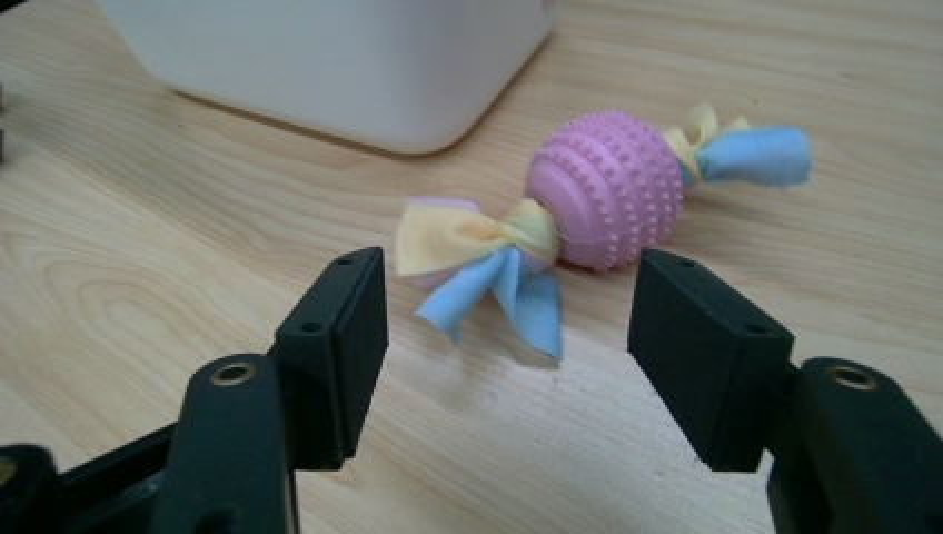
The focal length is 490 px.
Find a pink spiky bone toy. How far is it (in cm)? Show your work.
Pixel: (614, 170)
Edges: (418, 313), (785, 127)
Size in pixels = √((785 − 418)² + (313 − 127)²) = 411 px
True size ≈ 14.8 cm
Distance from the camera = focal length × true size ÷ size in pixels = 490 × 14.8 ÷ 411 = 17.6 cm
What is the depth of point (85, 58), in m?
0.38
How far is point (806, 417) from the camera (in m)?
0.06
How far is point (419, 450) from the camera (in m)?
0.16
